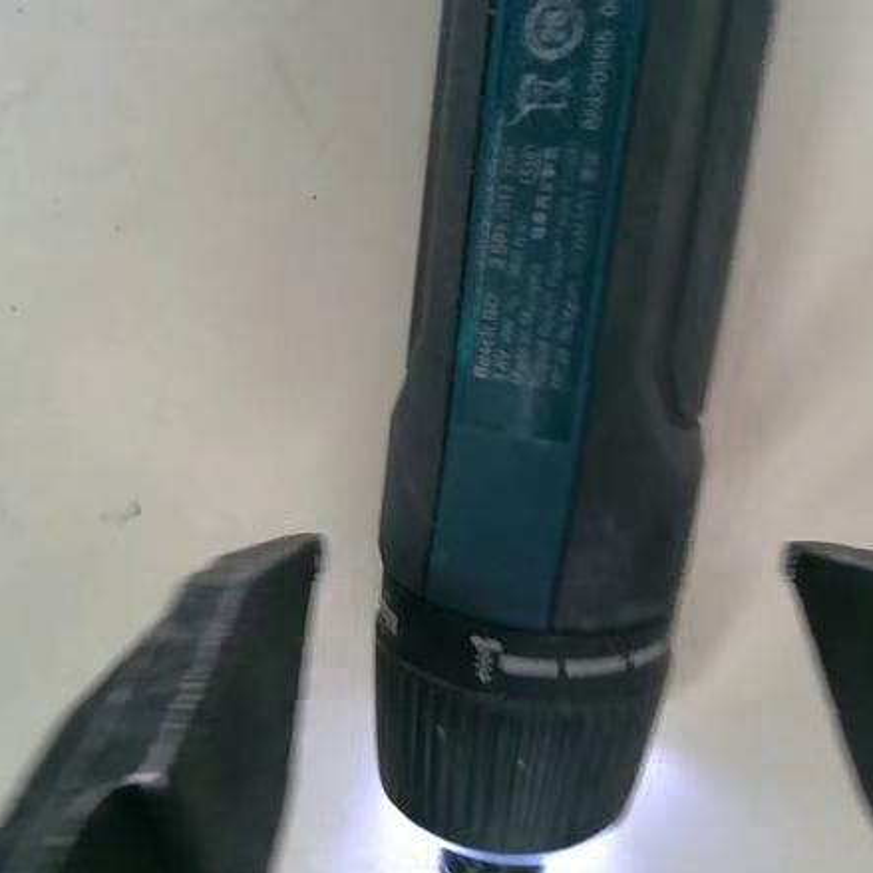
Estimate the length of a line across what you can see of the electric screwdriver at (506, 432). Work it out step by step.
Physical span: about 3.5 cm
Endpoints: (392, 418), (700, 456)
Apparent span = sqrt((700 - 392)^2 + (456 - 418)^2) = 310 px
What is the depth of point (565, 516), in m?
0.08
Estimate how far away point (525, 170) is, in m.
0.08
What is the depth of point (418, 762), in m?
0.10
